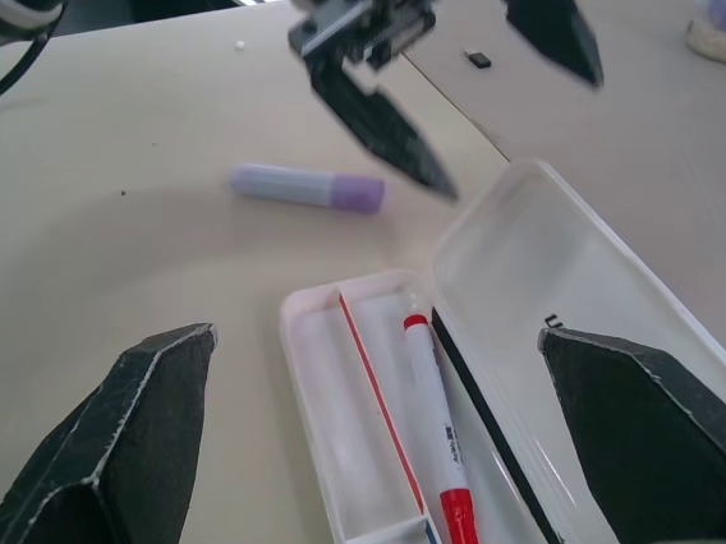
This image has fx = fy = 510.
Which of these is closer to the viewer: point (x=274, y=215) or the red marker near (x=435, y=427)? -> red marker near (x=435, y=427)
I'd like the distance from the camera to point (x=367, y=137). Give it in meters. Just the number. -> 0.225
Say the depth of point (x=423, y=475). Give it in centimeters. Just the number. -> 22.9
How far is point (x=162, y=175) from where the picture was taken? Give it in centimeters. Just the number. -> 38.6
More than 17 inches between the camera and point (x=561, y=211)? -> no
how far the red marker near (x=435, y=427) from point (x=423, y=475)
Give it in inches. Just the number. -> 0.9
